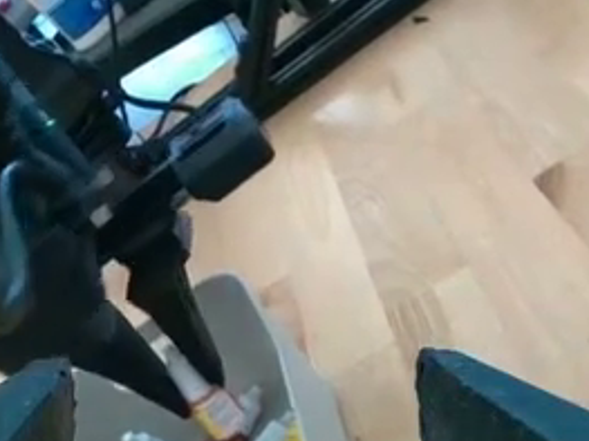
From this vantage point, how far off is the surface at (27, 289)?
20.5 cm

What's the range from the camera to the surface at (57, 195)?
23.0 cm

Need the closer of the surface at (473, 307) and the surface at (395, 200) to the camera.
the surface at (473, 307)

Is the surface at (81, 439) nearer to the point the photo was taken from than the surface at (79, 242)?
no

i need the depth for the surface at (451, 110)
46.8 cm

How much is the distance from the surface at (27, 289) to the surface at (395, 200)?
27.3 cm

